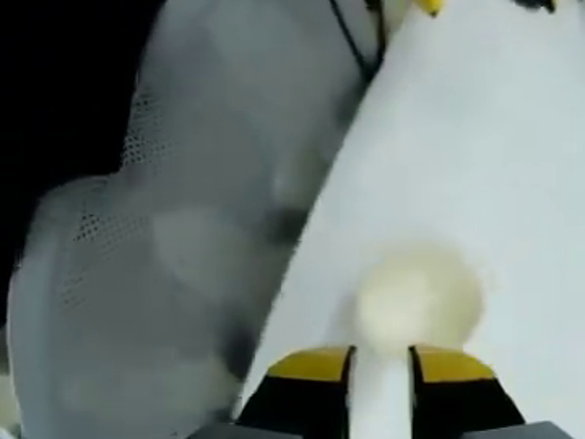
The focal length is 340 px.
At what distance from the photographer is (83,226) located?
0.559 ft

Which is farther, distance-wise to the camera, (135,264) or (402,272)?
(135,264)

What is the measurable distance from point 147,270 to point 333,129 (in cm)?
20.6

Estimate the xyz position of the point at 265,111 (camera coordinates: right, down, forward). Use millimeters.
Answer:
(-23, -81, 253)

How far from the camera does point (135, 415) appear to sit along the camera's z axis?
200 millimetres

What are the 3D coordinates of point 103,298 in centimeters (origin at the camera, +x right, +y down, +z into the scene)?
(-11.9, 4.9, 18.6)

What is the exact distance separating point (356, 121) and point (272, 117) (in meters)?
0.086

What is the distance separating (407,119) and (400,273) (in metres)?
0.178

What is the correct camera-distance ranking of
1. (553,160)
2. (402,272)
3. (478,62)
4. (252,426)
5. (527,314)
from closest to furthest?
1. (252,426)
2. (402,272)
3. (527,314)
4. (553,160)
5. (478,62)

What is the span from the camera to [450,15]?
32.8 centimetres

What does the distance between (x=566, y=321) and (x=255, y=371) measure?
0.872 ft

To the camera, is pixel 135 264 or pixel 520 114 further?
pixel 520 114

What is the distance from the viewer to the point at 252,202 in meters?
0.269

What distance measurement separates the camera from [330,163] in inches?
12.70

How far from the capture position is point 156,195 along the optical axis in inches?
8.15

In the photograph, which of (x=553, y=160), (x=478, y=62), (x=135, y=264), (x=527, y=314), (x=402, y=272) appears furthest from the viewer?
(x=478, y=62)

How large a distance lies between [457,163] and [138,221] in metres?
0.257

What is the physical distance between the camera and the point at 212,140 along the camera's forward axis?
0.748ft

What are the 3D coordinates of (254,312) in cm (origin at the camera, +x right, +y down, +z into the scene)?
(-3.4, 7.8, 28.4)

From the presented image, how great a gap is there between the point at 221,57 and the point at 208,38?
0.017 metres

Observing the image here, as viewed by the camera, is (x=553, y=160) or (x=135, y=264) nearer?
(x=135, y=264)

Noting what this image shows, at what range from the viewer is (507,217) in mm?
256

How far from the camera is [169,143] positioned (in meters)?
0.205
